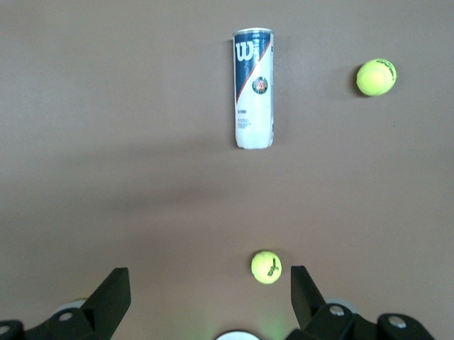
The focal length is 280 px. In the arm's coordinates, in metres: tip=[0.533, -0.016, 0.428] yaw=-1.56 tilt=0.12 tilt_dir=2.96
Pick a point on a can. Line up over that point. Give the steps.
Can: at (252, 42)
Going straight down, the gripper lands at: (226, 151)
Gap right in the image ≈ 0.050 m
Gap up in the image ≈ 0.200 m
Image right, in the arm's axes = (cos(yaw), sin(yaw)) = (cos(-1.56), sin(-1.56)) = (0.011, -1.000)
Image up, in the arm's axes = (-sin(yaw), cos(yaw)) = (1.000, 0.011)
Move = gap right × image right + gap up × image up = 0.050 × (0.011, -1.000) + 0.200 × (1.000, 0.011) = (0.201, -0.048) m
New position = tip + move = (0.533, -0.016) + (0.201, -0.048) = (0.734, -0.064) m
Distance to move = √(0.201² + (-0.048)²) = 0.207 m
Lined up before the move (within 0.02 m)? 0.207 ≥ 0.02, so no
